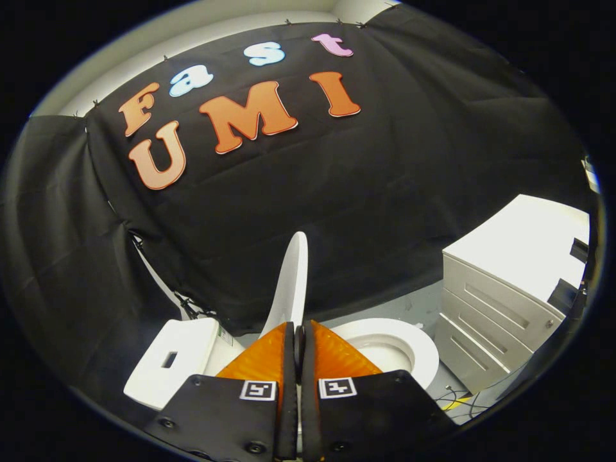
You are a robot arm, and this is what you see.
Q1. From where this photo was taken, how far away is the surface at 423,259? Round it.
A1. Looks like 1.33m.

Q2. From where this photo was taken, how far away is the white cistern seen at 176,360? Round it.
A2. Looks like 0.36m.

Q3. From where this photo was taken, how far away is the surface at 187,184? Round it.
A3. Looks like 0.95m.

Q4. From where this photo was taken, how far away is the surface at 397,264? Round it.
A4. Looks like 1.33m.

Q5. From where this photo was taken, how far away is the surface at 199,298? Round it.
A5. Looks like 1.34m.

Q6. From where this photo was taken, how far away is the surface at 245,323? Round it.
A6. Looks like 1.47m.

